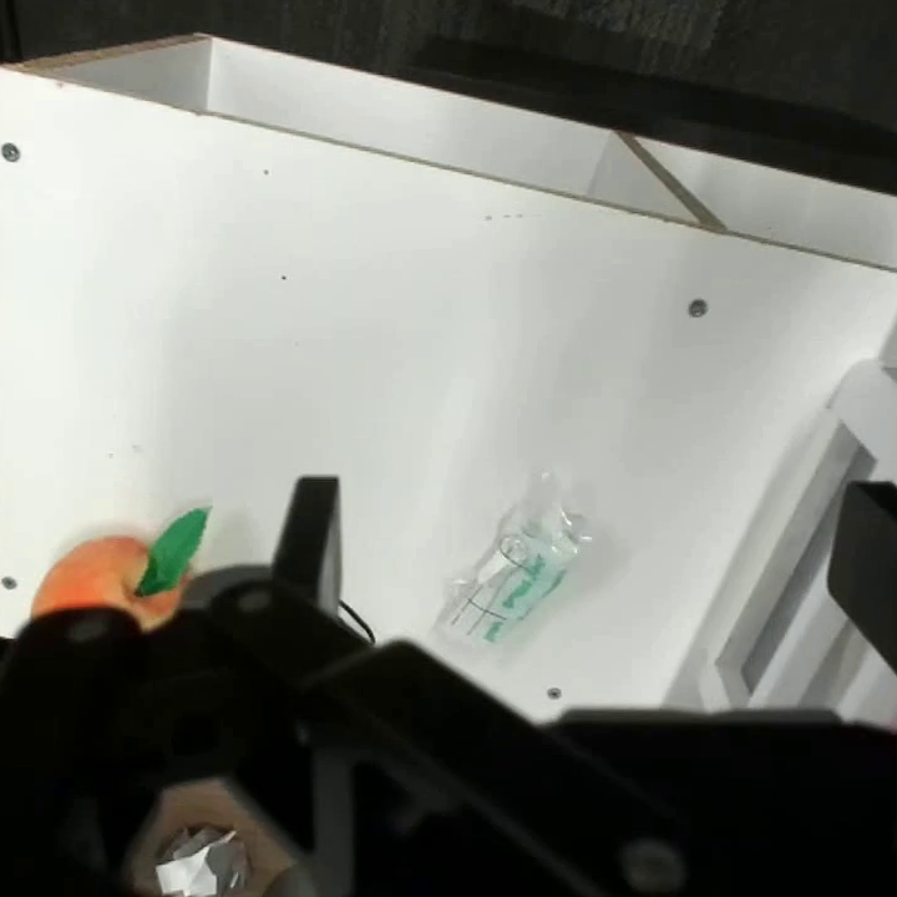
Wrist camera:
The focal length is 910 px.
**Estimate how far from the lens the white table at (363,313) is.**
Its depth is about 39.4cm.

**Is the plastic bag at (520,573) more than 2.7cm in width?**
yes

